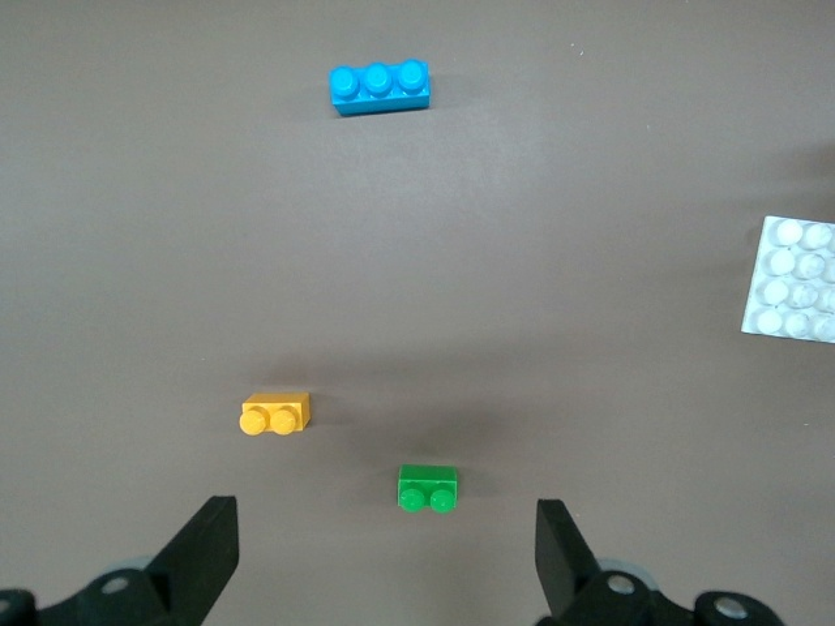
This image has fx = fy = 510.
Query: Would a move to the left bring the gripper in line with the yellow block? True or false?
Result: True.
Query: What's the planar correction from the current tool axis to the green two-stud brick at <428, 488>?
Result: 0.7 in right and 5.9 in down.
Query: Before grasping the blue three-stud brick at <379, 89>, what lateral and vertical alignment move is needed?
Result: 1.2 in left and 9.8 in up.
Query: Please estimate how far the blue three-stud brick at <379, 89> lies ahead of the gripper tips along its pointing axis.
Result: 13.0 in.
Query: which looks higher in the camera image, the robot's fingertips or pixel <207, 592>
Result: The robot's fingertips.
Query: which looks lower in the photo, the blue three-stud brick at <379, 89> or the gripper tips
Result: The gripper tips.
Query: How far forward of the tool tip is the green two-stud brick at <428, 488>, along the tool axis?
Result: 14.1 in.
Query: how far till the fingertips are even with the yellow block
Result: 13.7 in.
